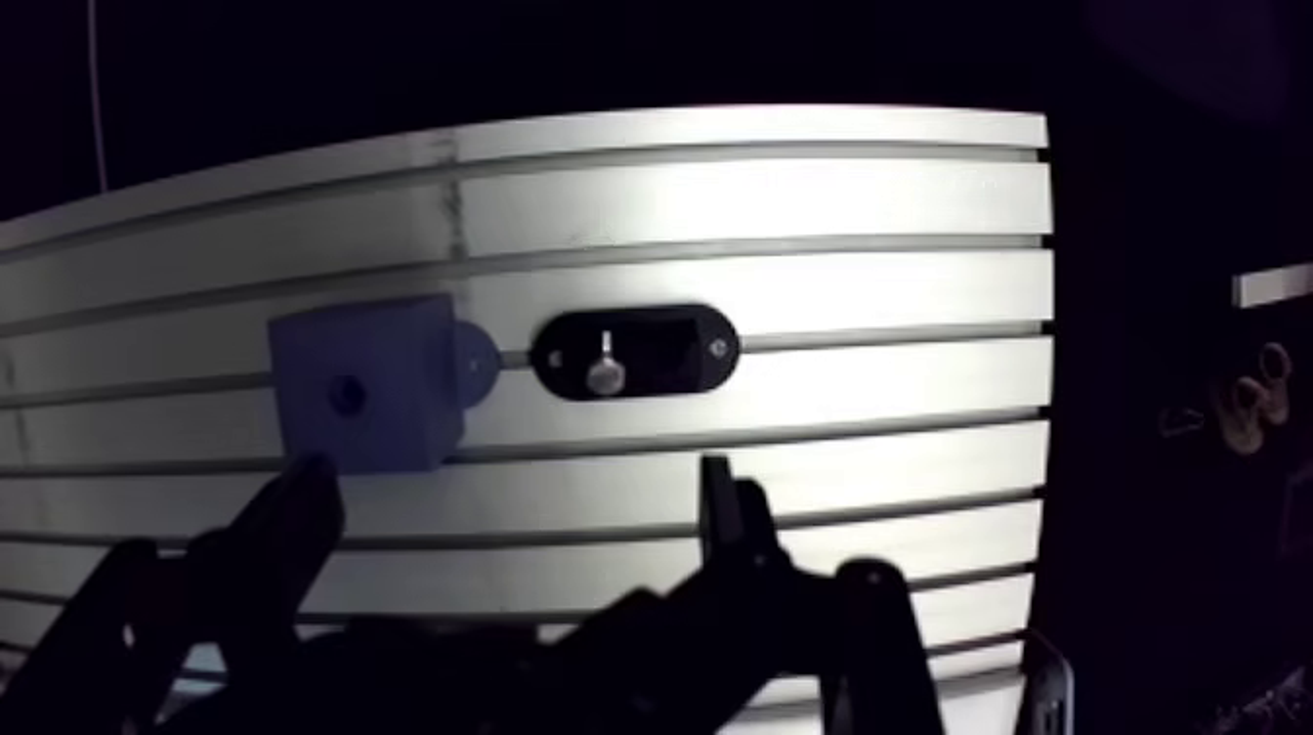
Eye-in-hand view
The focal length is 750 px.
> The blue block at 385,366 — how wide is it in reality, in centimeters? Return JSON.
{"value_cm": 7.5}
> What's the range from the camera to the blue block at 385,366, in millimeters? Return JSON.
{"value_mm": 313}
